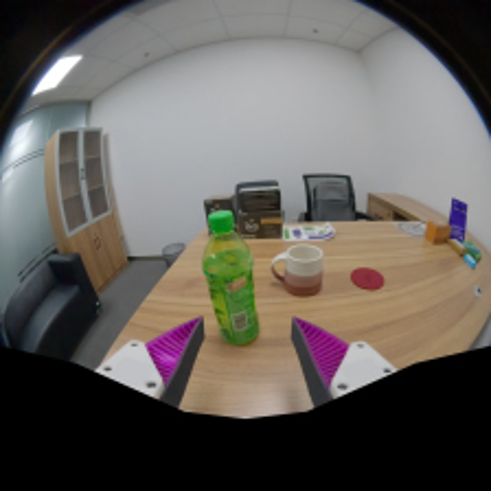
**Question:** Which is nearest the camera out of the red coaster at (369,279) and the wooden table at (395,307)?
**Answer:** the wooden table

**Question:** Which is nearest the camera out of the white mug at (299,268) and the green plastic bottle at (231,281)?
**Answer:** the green plastic bottle

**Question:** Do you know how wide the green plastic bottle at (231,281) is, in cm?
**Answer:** approx. 5.4 cm

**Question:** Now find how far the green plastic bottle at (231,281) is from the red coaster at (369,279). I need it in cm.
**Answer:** approx. 33.2 cm

